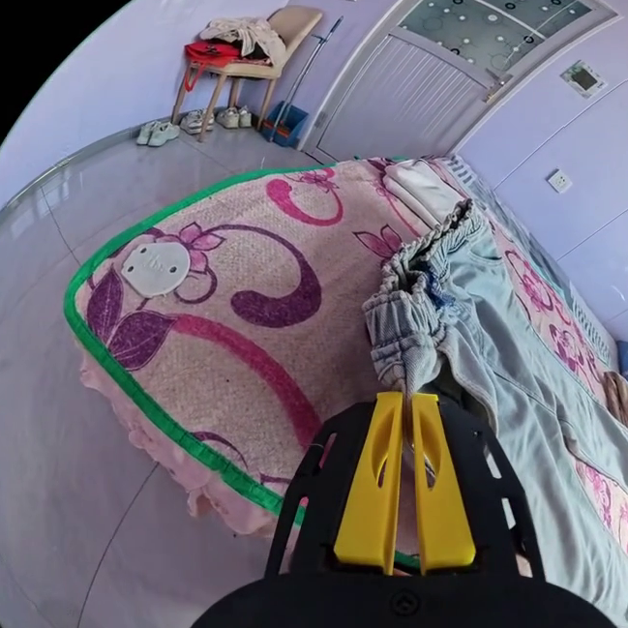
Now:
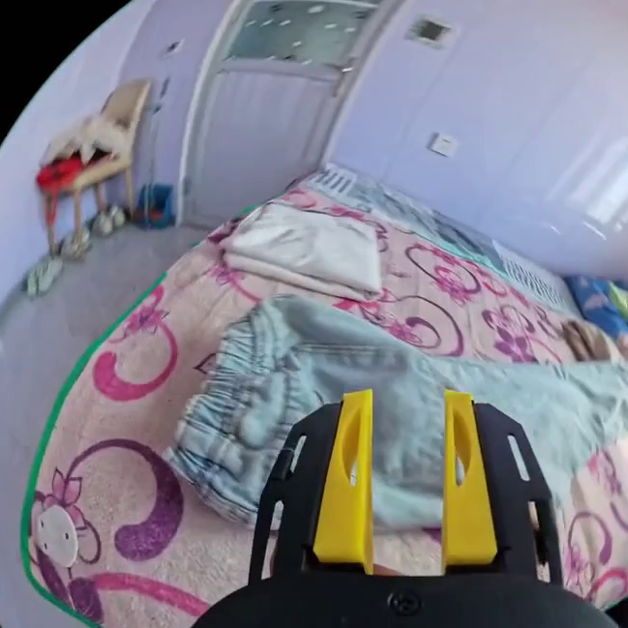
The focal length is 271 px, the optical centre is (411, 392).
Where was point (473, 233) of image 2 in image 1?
[556, 268]
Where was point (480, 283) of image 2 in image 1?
[553, 304]
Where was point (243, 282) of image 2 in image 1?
[395, 203]
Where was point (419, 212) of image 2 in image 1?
[518, 229]
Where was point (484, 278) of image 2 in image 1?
[557, 303]
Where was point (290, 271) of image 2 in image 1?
[432, 216]
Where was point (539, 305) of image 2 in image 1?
[591, 349]
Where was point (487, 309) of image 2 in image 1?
[554, 325]
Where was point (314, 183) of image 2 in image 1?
[446, 165]
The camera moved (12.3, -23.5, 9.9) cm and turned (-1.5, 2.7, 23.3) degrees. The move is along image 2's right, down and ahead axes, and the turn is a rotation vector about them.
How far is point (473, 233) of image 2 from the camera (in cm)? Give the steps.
In image 1: (556, 268)
Lens distortion: too large to triangulate
Depth ≈ 187.2 cm
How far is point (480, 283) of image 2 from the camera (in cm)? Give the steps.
In image 1: (553, 304)
Lens distortion: too large to triangulate
Depth ≈ 126.5 cm
